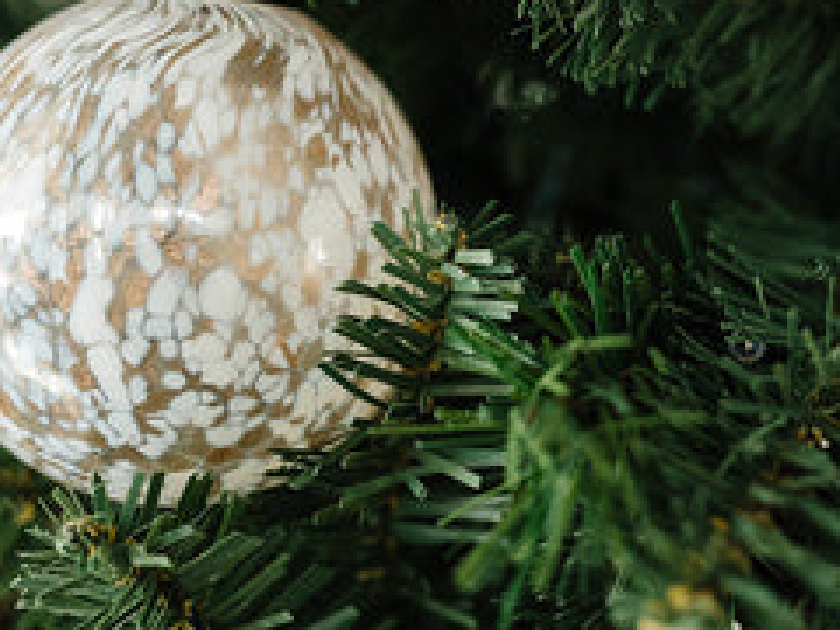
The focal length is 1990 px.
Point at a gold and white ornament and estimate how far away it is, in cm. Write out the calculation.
Pixel: (162, 229)
Opposite edges: (36, 467), (274, 5)
Span in pixels = sqrt((274 - 36)^2 + (467 - 5)^2) = 520 px
True span ≈ 7.7 cm
Depth = focal length * true span / span in pixels = 1990 * 7.7 / 520 = 29.5 cm
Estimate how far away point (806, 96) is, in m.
0.346
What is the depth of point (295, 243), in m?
0.293
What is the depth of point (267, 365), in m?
0.293
